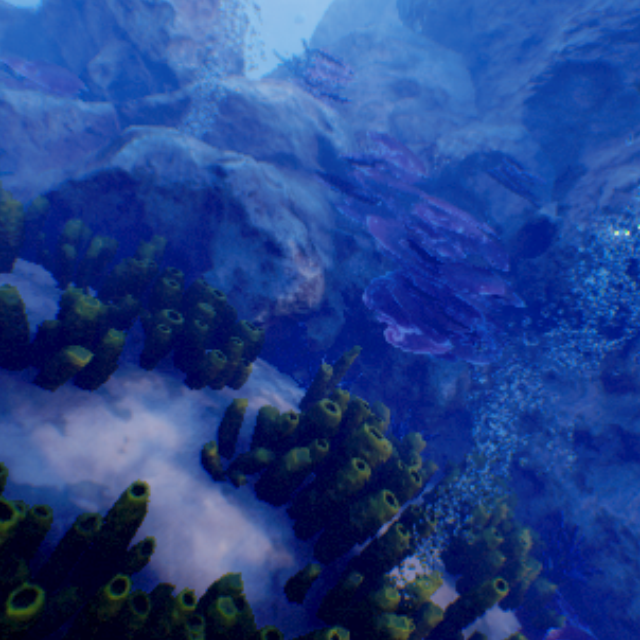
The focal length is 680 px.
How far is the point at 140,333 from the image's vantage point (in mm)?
5467

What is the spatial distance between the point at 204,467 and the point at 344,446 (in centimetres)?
92

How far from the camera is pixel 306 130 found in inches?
358

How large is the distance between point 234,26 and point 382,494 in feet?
29.3

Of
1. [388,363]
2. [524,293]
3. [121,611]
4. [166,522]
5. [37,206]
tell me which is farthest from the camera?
[524,293]

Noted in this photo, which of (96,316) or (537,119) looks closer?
(96,316)

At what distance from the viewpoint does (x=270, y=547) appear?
427 centimetres

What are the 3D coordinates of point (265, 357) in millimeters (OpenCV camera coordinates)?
(-539, 398, 7187)

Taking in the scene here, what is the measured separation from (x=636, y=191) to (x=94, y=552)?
567 cm

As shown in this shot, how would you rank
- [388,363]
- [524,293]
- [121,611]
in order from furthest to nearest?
[524,293], [388,363], [121,611]

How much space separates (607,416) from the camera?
22.0ft

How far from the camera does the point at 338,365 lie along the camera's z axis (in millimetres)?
5804

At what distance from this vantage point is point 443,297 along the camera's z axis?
22.7 feet

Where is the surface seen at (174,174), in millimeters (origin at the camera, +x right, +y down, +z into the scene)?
(-1375, -1397, 6723)

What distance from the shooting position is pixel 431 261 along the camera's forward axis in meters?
7.03

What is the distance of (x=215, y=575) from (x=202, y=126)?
653 cm

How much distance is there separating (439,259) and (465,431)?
211 centimetres

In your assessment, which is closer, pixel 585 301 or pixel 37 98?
pixel 585 301

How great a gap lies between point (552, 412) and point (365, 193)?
3.81 metres

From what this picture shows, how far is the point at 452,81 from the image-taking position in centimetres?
1142

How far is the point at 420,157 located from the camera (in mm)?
9604

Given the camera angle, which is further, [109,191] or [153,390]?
[109,191]

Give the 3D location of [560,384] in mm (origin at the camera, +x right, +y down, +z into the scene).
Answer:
(2571, 691, 7003)
